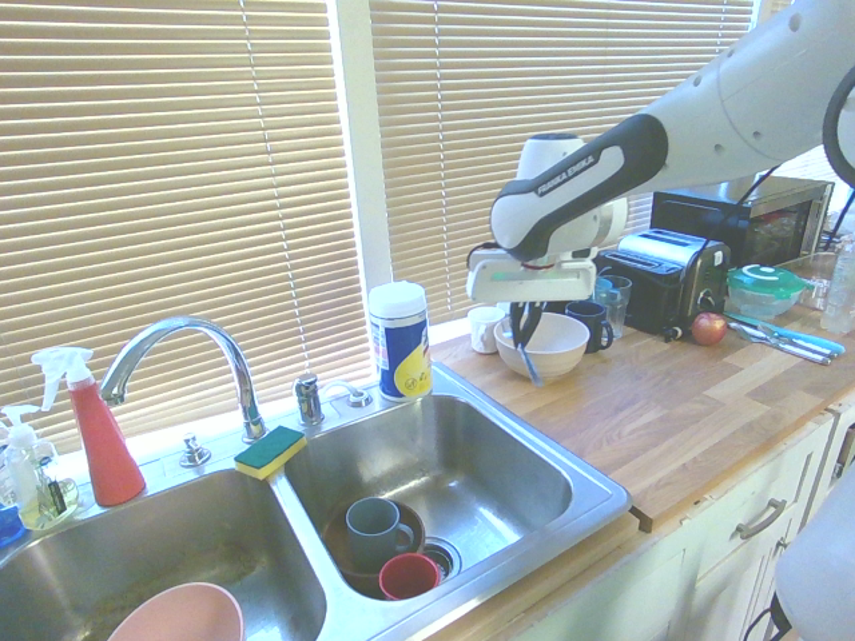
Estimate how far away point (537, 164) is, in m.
0.701
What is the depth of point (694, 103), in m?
0.452
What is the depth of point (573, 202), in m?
0.547
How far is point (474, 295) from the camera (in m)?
0.817
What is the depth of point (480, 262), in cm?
78.9
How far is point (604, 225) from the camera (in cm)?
65.0
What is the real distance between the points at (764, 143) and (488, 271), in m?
0.417
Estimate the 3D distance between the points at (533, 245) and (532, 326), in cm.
27.5
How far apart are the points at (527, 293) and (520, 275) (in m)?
0.033
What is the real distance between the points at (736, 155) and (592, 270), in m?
0.367
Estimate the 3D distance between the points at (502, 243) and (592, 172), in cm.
15.2
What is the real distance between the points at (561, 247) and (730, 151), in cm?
22.6
